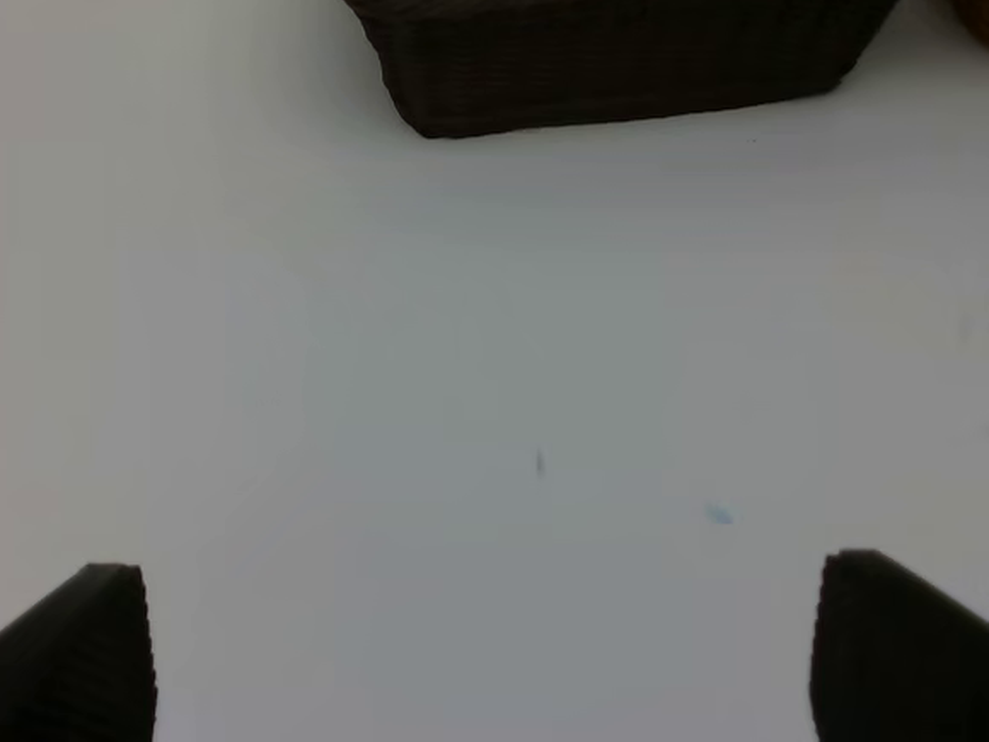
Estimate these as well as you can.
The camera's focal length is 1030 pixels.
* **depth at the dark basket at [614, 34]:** 19.1 inches
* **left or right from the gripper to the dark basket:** Right
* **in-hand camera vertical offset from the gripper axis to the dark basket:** Up 0.6 inches
